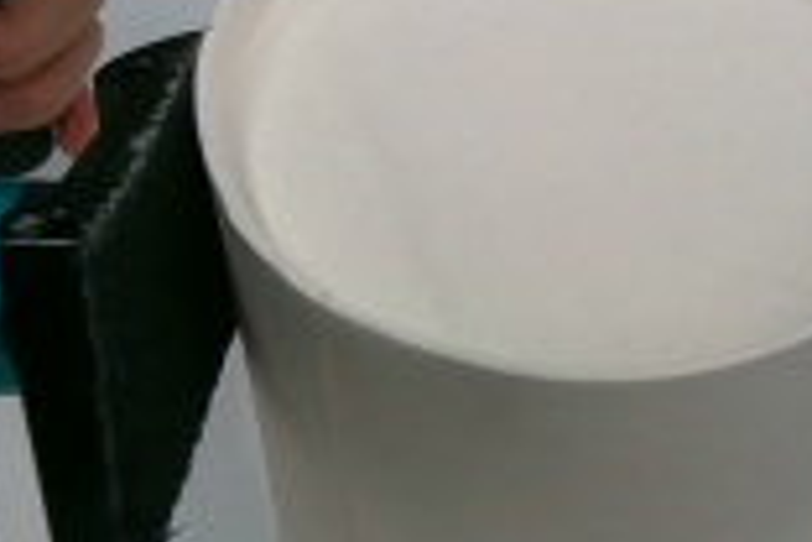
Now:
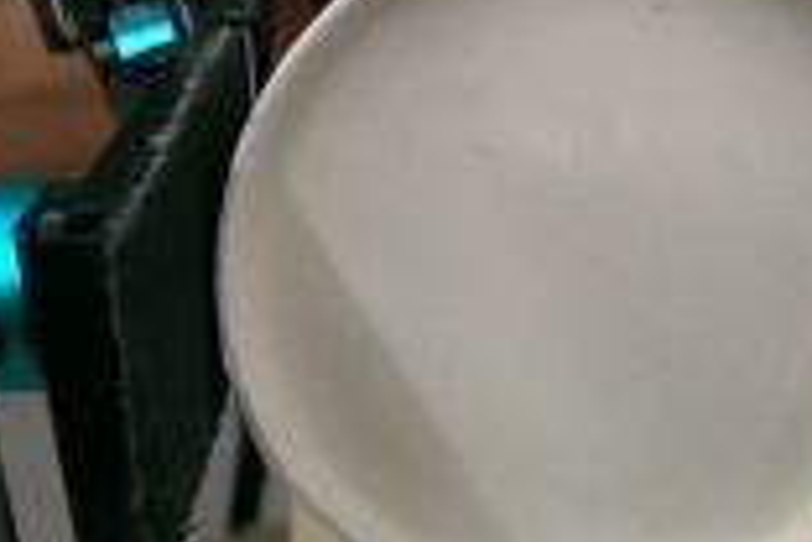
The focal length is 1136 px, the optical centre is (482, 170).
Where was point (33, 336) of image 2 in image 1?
on the gripper
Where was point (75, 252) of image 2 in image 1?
on the gripper
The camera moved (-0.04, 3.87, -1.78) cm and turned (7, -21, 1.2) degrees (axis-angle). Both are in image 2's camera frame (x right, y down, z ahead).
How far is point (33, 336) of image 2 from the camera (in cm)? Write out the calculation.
In image 1: it moves with the camera, so can't triangulate
Depth ≈ 7.8 cm
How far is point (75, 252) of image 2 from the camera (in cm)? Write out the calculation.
In image 1: it moves with the camera, so can't triangulate
Depth ≈ 7.5 cm
